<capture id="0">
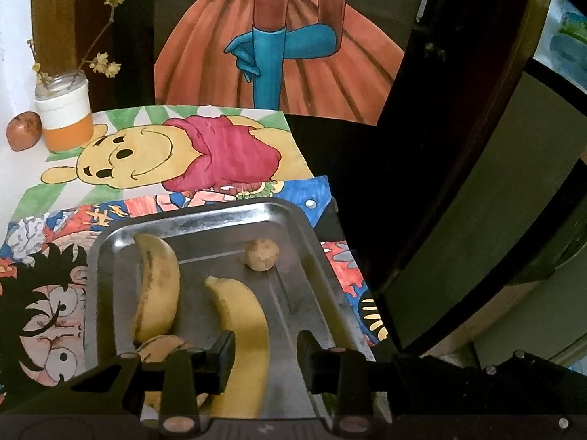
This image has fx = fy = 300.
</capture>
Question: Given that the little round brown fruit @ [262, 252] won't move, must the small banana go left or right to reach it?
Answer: Right.

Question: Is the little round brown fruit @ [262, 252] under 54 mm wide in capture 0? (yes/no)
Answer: Yes.

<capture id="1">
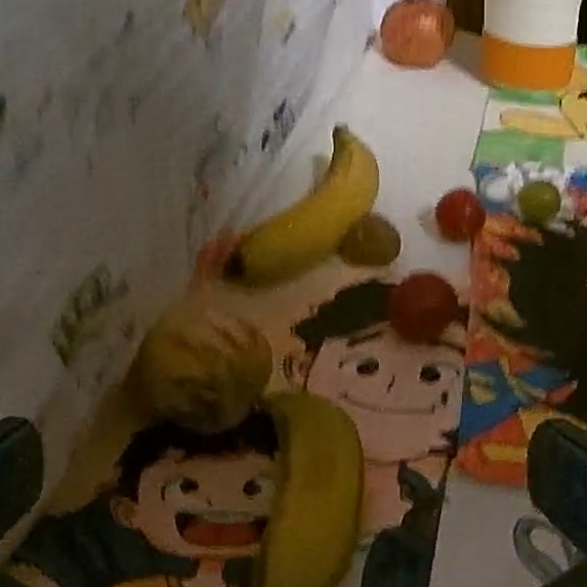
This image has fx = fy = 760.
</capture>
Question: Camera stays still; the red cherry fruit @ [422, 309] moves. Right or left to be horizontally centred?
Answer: Left.

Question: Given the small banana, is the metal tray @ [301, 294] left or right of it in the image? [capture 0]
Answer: Right.

